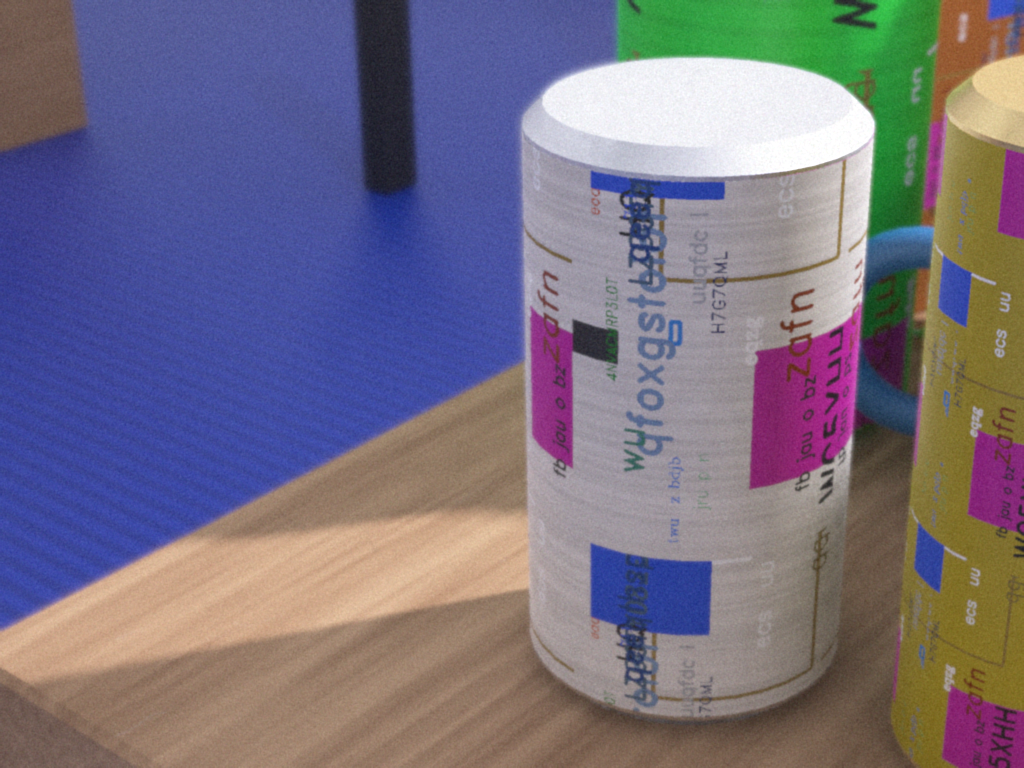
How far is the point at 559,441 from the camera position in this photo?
0.34 metres

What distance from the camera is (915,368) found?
0.51m

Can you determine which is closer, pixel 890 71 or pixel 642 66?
pixel 642 66

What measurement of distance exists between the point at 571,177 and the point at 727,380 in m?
0.05

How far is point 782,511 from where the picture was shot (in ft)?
1.10

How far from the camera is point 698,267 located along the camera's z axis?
1.019ft

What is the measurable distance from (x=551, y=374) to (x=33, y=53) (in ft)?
8.83

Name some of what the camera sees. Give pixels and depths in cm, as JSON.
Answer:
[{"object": "can", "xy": [691, 379], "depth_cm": 32.0}]

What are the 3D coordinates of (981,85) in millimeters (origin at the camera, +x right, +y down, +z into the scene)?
(78, -50, 294)

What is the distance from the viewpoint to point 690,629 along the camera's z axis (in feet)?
1.13

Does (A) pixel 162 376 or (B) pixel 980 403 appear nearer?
(B) pixel 980 403

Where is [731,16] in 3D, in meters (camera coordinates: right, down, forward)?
(0.051, -0.086, 0.412)

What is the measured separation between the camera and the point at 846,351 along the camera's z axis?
334mm

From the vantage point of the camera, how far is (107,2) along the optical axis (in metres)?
3.79

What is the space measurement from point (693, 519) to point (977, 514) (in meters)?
0.05

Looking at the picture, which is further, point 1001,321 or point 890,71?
point 890,71

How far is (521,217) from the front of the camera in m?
2.54

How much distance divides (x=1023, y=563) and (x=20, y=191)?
2549mm
